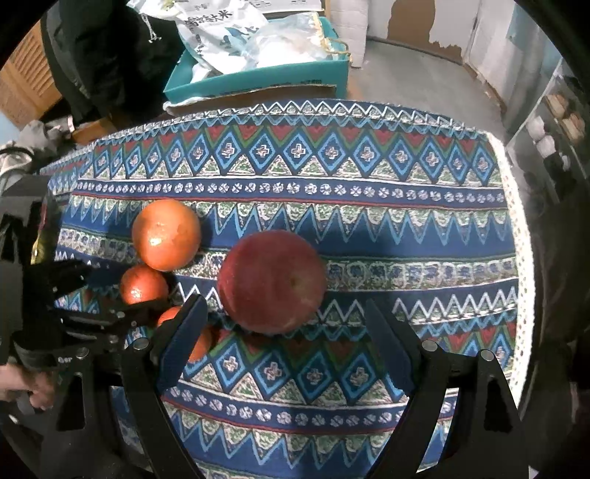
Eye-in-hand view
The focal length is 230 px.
<question>camera to the teal box at [258, 79] distance pls
(Unit: centimetres) No need to be exact.</question>
<answer>33</answer>
<question>Ranking the patterned table at [405, 228] and the red apple at [272, 282] by distance from the camera, which comes out farther?</question>
<answer>patterned table</answer>
<question>Quick check: how far is the patterned table at [405, 228] from the red apple at [272, 282], in centimetres? No need to be exact.</question>
<answer>13</answer>
<question>How far is the spot at pixel [221, 137] from where the picture was taken, in centimetres? No need to be exact.</question>
<answer>22</answer>
<question>Of the spot at pixel [186, 348] and the spot at pixel [347, 229], which has the smaller depth?</question>
<answer>spot at pixel [186, 348]</answer>
<question>Please determine how far apart the teal box at [258, 79] and the spot at pixel [313, 193] are. (Unit: centimetres) No need to be exact.</question>
<answer>27</answer>
<question>What distance separates the spot at pixel [313, 193] from the camera, in centimetres? No need to be exact.</question>
<answer>21</answer>
<question>Give an estimate of the distance between the spot at pixel [221, 137] and the spot at pixel [241, 185]. (Unit: centimetres) No need to be exact.</question>
<answer>6</answer>
